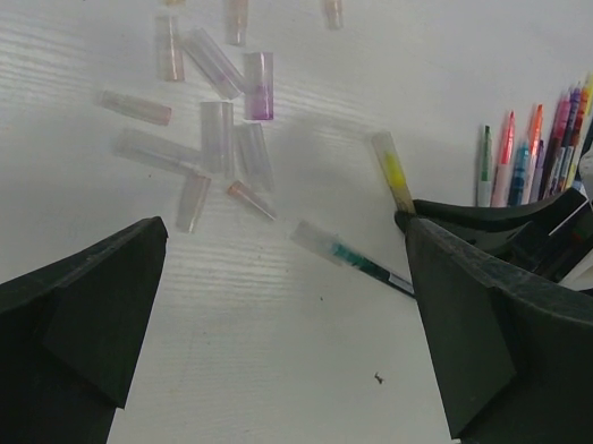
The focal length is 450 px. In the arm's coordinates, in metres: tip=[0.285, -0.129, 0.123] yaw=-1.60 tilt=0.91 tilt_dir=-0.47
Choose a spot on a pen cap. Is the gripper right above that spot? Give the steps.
Pen cap: pixel (257, 63)
Where the gripper would land: (193, 191)
Gap right in the picture: about 0.038 m
Gap up in the picture: about 0.072 m
Picture right, in the arm's axes = (cos(yaw), sin(yaw)) = (cos(-1.60), sin(-1.60)) = (-0.029, -1.000)
Picture up, in the arm's axes = (-sin(yaw), cos(yaw)) = (1.000, -0.029)
Move = gap right * picture right + gap up * picture up = 0.038 * (-0.029, -1.000) + 0.072 * (1.000, -0.029) = (0.071, -0.040) m
New position = tip + move = (0.285, -0.129) + (0.071, -0.040) = (0.356, -0.169) m
Distance to move = sqrt(0.071^2 + (-0.040)^2) = 0.081 m
Lined up (within 0.02 m)? 0.081 >= 0.02, so no
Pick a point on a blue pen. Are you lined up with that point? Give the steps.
Blue pen: pixel (522, 154)
Where the gripper would land: (193, 191)
Gap right in the picture: about 0.287 m
Gap up in the picture: about 0.013 m
Picture right, in the arm's axes = (cos(yaw), sin(yaw)) = (cos(-1.60), sin(-1.60)) = (-0.029, -1.000)
Picture up, in the arm's axes = (-sin(yaw), cos(yaw)) = (1.000, -0.029)
Move = gap right * picture right + gap up * picture up = 0.287 * (-0.029, -1.000) + 0.013 * (1.000, -0.029) = (0.005, -0.287) m
New position = tip + move = (0.285, -0.129) + (0.005, -0.287) = (0.290, -0.416) m
Distance to move = sqrt(0.005^2 + (-0.287)^2) = 0.287 m
Lined up (within 0.02 m)? 0.287 >= 0.02, so no
